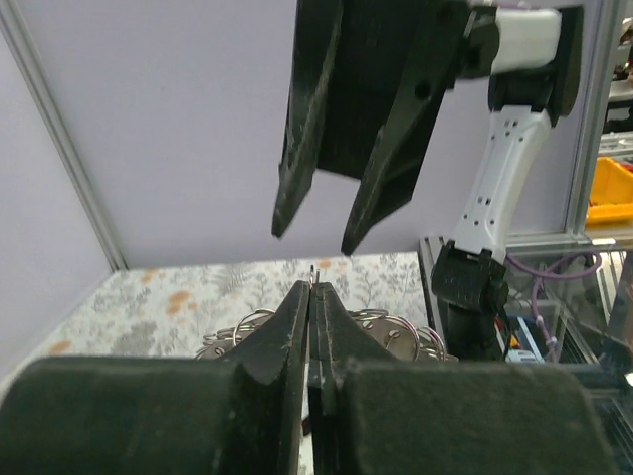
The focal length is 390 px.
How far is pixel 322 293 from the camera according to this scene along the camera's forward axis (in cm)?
12.6

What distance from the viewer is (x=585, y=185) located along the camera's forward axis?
0.72m

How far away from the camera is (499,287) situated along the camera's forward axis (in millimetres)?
463

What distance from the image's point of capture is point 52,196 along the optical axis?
31.72 inches

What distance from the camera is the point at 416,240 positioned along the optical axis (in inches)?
33.68

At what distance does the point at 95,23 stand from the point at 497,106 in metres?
0.72

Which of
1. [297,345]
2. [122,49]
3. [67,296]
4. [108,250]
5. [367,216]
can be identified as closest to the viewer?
[297,345]

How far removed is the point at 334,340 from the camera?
8.7cm

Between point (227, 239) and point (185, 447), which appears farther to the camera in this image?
point (227, 239)

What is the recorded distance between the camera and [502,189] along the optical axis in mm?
479

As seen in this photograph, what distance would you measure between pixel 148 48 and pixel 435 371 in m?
0.86

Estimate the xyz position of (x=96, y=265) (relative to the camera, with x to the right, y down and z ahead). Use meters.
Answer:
(-0.518, 0.066, 0.915)

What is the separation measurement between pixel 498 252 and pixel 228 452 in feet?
1.63

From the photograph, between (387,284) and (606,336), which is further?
(606,336)

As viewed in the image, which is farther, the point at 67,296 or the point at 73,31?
the point at 67,296

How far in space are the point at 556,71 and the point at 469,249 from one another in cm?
22.9

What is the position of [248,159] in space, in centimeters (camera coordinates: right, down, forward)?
(-14.1, -16.2, 81.3)

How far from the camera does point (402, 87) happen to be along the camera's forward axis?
0.17 meters

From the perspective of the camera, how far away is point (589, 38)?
2.070 feet

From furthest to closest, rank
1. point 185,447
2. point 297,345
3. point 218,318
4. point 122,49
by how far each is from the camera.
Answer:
point 122,49 > point 218,318 > point 297,345 > point 185,447

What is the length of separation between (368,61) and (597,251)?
2.460 ft

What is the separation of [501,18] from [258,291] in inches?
22.87

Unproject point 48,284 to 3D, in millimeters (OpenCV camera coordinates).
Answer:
(-541, 95, 781)
